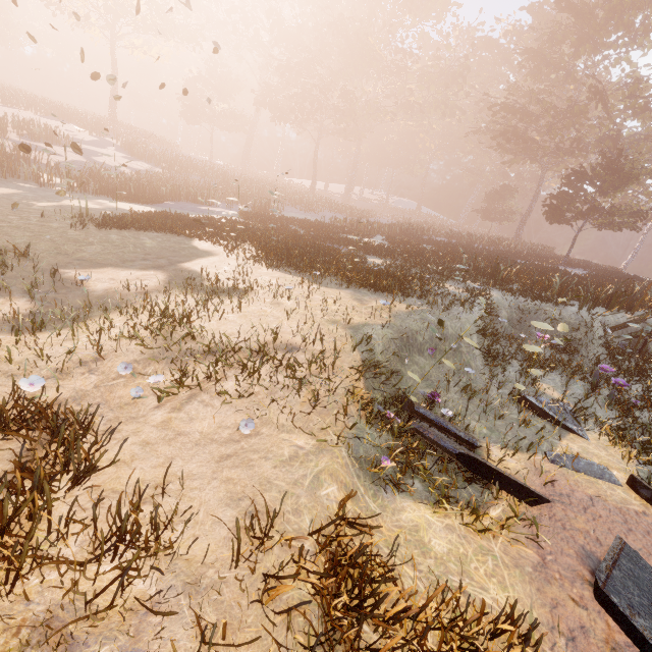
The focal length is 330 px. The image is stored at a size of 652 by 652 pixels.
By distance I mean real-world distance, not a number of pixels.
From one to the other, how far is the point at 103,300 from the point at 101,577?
618 cm

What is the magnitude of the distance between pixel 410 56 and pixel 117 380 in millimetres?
51485

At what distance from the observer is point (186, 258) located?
10.3 metres

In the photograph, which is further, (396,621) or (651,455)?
(651,455)

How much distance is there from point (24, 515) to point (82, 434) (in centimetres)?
92

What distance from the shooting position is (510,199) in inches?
1844

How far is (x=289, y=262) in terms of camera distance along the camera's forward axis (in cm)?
1068

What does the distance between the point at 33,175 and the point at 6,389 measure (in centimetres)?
2058

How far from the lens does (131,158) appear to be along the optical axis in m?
31.1

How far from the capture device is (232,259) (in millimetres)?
10789

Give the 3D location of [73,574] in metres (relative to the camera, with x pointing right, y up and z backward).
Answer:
(-2.03, -2.00, -2.62)

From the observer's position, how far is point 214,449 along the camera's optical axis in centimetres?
420

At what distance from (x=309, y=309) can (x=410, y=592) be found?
5393 millimetres

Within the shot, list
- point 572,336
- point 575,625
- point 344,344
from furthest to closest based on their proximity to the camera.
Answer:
point 572,336 → point 344,344 → point 575,625

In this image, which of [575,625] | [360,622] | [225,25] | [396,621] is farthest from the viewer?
[225,25]

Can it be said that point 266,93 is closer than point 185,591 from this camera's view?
No

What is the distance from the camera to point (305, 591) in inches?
111

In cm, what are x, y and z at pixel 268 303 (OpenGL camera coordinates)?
(-136, 54, -770)

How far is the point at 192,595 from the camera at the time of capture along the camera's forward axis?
2.63m

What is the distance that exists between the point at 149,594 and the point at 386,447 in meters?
2.97

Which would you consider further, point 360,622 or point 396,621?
point 396,621

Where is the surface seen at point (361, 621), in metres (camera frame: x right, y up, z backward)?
(0.27, -2.27, -2.50)

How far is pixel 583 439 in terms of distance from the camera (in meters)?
6.16
